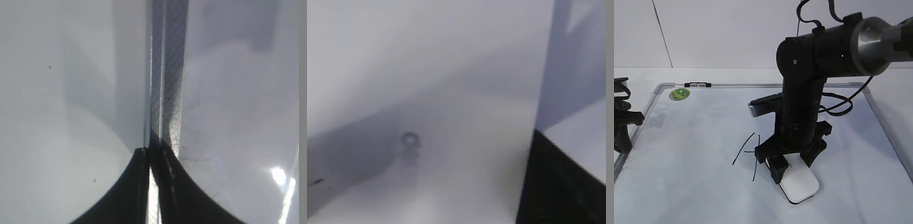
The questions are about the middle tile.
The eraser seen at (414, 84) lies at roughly 10 centimeters from the camera.
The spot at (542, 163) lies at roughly 10 centimeters from the camera.
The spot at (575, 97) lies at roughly 15 centimeters from the camera.
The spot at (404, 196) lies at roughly 11 centimeters from the camera.
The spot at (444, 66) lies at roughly 9 centimeters from the camera.
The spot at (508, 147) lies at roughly 11 centimeters from the camera.
